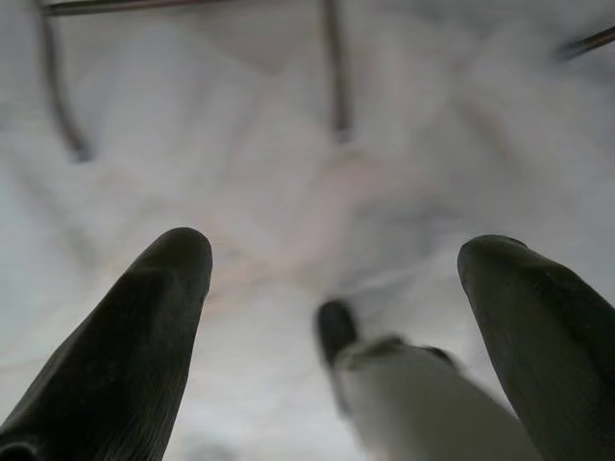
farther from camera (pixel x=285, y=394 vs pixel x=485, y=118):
Pixel x=485, y=118
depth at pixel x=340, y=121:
65.8 cm
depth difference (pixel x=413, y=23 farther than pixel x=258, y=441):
16.6 cm
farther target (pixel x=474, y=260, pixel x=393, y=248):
Pixel x=393, y=248
